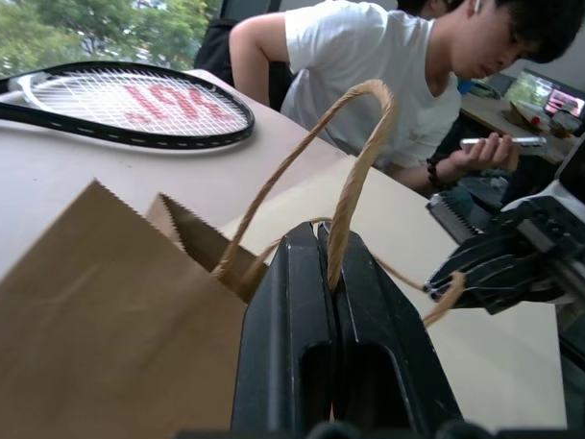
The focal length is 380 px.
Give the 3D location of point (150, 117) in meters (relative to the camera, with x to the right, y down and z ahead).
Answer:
(-0.184, -0.132, 0.485)

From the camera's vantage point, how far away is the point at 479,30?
71.9 centimetres

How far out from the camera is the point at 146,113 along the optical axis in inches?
19.23

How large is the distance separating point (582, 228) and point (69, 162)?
0.417m

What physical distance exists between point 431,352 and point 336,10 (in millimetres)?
816

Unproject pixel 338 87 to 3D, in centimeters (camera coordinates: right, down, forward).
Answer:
(9.9, -28.5, 81.9)

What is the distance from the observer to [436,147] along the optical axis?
0.969m

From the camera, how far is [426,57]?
31.45 inches

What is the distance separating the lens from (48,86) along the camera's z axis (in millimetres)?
431

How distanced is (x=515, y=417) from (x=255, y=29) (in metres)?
0.764

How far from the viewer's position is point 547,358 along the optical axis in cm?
40.4

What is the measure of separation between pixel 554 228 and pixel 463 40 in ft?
2.298

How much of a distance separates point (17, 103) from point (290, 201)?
318 mm

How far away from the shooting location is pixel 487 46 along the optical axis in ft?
2.375

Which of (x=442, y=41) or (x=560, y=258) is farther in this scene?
(x=442, y=41)

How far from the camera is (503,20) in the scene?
0.683 metres

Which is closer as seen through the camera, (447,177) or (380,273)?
(380,273)

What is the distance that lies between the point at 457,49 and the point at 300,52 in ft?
1.055

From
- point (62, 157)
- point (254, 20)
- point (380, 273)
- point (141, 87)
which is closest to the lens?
point (380, 273)

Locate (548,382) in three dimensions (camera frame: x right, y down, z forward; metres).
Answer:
(0.252, 0.162, 0.375)

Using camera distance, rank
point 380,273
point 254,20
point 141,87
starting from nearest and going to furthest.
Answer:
point 380,273 → point 141,87 → point 254,20

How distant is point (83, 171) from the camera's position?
1.219 ft
